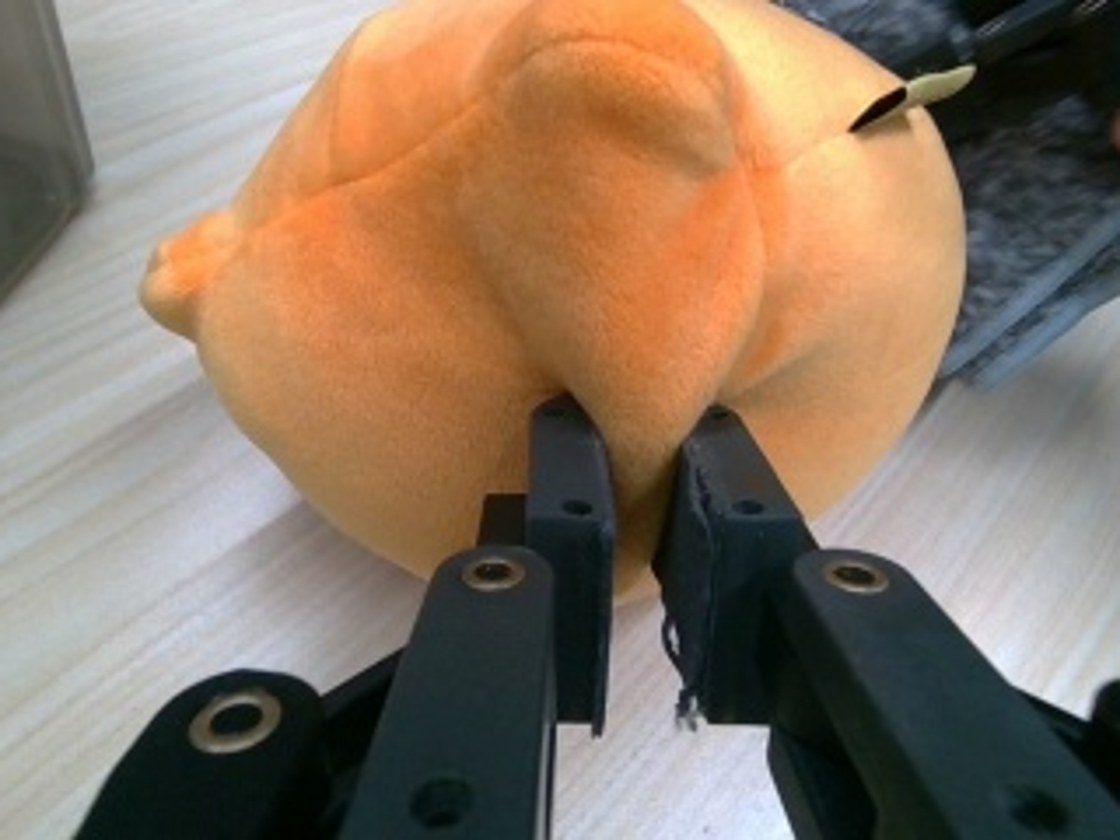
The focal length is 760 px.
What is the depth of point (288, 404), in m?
0.109
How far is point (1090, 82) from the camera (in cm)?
14.2
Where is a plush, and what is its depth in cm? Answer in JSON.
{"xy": [575, 264], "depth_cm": 8.9}
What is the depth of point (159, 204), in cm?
22.1
